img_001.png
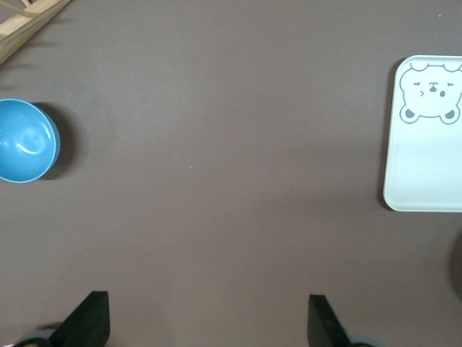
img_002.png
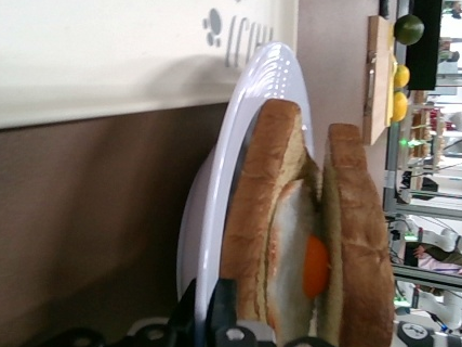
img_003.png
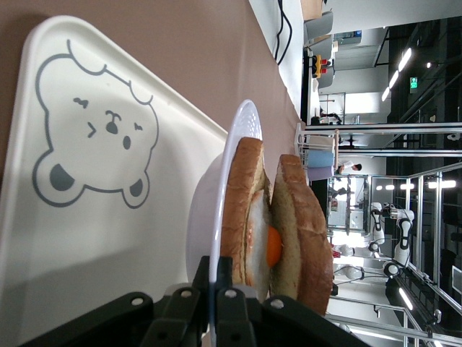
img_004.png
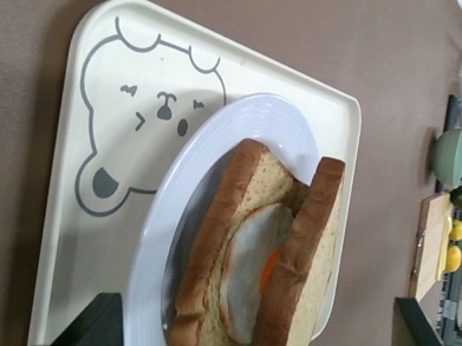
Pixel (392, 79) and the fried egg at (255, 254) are 44.6 cm apart.
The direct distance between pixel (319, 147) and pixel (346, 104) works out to 7.3 cm.
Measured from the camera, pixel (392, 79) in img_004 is 63.7 cm away.
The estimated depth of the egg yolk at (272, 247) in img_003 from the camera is 20.4 cm.
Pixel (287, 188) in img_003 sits 21.5 cm from the camera.
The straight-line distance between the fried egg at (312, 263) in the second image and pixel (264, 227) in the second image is 4.3 cm.
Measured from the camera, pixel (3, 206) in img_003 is 13.8 cm away.
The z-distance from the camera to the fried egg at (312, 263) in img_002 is 20.5 cm.
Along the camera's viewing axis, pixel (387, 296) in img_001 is 63.6 cm out.
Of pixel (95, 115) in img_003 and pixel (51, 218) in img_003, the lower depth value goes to pixel (51, 218) in img_003.
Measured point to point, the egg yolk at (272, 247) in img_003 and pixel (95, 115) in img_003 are 15.5 cm apart.
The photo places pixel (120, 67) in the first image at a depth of 57.9 cm.
